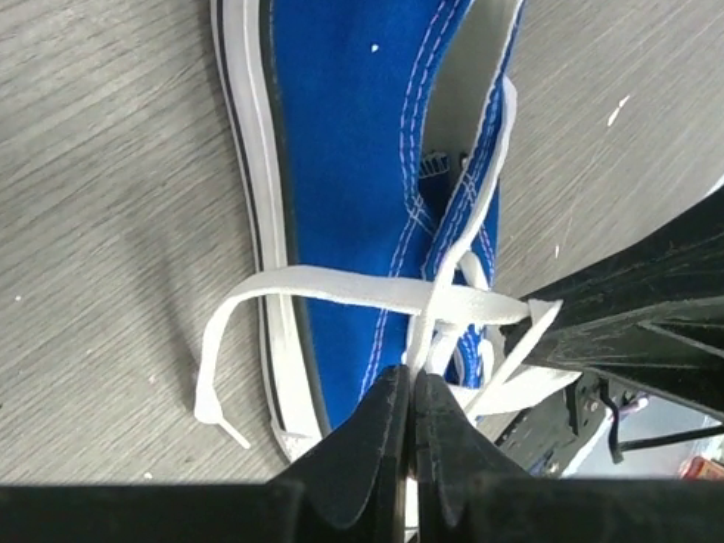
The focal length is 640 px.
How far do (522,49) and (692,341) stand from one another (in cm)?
17.2

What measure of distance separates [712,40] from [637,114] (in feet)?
0.353

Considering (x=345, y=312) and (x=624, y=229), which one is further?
(x=624, y=229)

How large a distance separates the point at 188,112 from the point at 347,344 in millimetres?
84

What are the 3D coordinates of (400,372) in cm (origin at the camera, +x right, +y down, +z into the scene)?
(0.8, 2.1, 13.3)

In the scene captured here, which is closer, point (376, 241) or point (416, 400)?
point (416, 400)

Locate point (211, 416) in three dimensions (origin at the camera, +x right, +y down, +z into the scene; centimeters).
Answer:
(-5.2, 5.1, 22.5)

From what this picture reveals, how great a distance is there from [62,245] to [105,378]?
44 millimetres

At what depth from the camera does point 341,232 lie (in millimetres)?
184

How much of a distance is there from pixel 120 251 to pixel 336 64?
0.267ft

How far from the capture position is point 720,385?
0.178 m

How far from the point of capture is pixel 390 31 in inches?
6.02

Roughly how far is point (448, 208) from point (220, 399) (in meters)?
0.106

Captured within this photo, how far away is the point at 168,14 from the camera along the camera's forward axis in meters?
0.175

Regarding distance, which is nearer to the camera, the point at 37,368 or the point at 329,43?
the point at 329,43

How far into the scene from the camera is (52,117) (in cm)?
16.4

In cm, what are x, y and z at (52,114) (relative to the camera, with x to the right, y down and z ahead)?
(-7.5, -3.8, 16.4)

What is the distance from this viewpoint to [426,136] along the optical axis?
0.187 m

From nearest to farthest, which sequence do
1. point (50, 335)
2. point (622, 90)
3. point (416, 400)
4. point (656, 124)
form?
point (416, 400) → point (50, 335) → point (622, 90) → point (656, 124)

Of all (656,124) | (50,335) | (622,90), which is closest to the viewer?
(50,335)

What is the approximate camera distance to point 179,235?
7.80 inches

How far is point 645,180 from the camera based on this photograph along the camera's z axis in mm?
424

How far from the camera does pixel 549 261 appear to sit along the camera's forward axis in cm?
36.6
